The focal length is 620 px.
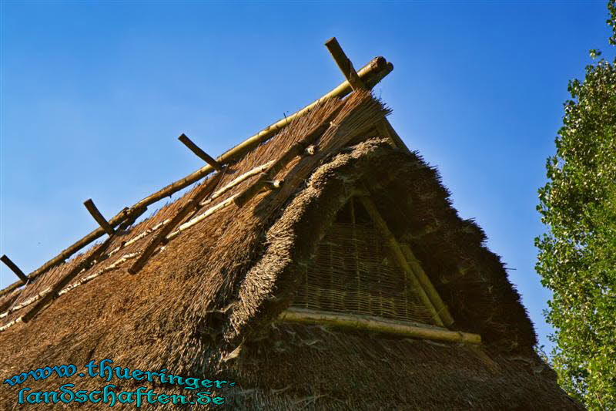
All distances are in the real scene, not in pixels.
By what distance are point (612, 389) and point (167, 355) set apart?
10418mm

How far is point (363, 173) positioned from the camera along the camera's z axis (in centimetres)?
440

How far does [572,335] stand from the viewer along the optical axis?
506 inches

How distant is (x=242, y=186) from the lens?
505cm

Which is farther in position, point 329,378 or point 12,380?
point 12,380

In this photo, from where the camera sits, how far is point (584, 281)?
12906 millimetres

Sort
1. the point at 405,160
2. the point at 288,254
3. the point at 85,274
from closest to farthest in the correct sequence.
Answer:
1. the point at 288,254
2. the point at 405,160
3. the point at 85,274

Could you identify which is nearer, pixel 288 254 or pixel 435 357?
pixel 288 254

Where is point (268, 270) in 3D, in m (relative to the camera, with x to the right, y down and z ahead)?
(-0.23, 0.38, 3.60)

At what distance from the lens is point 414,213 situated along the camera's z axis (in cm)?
489

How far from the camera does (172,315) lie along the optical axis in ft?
12.4

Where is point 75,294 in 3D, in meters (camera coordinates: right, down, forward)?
(-2.27, 0.87, 6.05)

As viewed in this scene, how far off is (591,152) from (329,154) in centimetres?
1158

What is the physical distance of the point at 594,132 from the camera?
46.1ft

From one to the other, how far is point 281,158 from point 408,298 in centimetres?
166

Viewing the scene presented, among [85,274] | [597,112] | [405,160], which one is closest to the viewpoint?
[405,160]

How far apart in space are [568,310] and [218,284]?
11518 mm

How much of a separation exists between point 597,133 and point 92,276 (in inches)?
468

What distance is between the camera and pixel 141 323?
402 centimetres

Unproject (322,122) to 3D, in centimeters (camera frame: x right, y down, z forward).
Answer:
(11, -64, 474)

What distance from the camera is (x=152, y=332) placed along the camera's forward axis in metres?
3.81

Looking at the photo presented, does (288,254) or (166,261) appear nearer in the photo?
(288,254)

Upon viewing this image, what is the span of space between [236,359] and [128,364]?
0.75 metres
